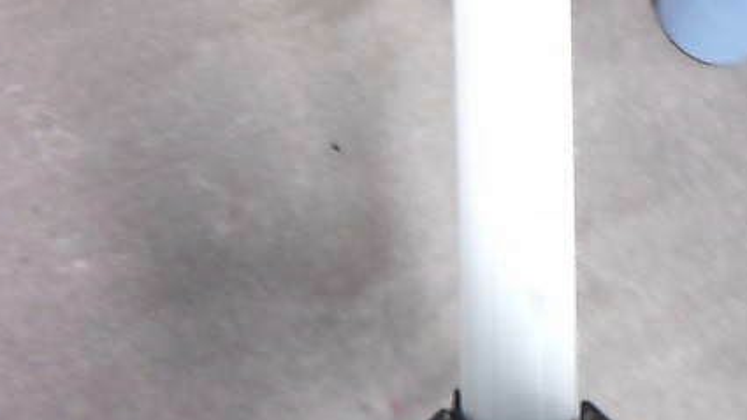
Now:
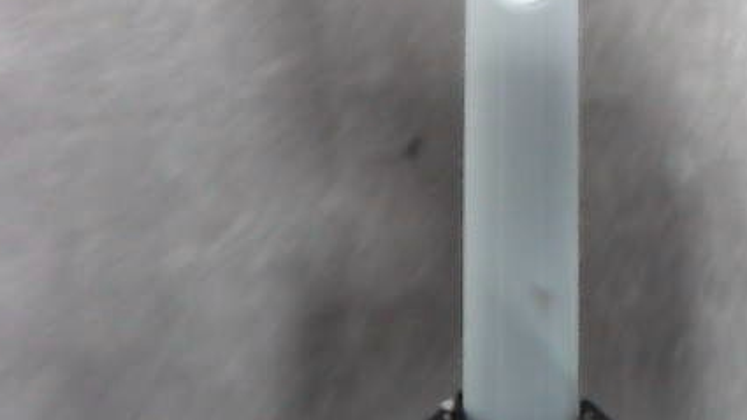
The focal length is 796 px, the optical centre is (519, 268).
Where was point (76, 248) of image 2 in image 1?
[143, 242]
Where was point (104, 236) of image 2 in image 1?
[157, 232]
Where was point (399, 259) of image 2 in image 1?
[338, 205]
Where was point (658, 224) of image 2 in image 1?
hidden
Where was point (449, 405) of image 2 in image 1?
on the gripper
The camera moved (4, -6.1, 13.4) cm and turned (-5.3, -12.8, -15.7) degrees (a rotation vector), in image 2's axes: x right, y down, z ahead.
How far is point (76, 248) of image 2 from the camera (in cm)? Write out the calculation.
In image 1: (143, 242)
Lens distortion: small
With the camera's turn undone = (143, 242) rotated by (5.3, 12.8, 15.7) degrees = (367, 101)
Parallax in x = 367 − 76 = 291 px
Pixels from centre = 367 − 519 = -152 px
Depth = (focal length × move right − pixels from centre × move ahead) / parallax = (796 × 4 − (-152) × 13.4) / 291 = (3184 − (-2036.8)) / 291 = 5220.8 / 291 = 17.9 cm
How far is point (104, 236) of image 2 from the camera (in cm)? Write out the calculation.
In image 1: (157, 232)
Lens distortion: small
With the camera's turn undone = (157, 232) rotated by (5.3, 12.8, 15.7) degrees = (381, 95)
Parallax in x = 381 − 104 = 277 px
Pixels from centre = 381 − 519 = -138 px
Depth = (focal length × move right − pixels from centre × move ahead) / parallax = (796 × 4 − (-138) × 13.4) / 277 = (3184 − (-1849.2)) / 277 = 5033.2 / 277 = 18.2 cm
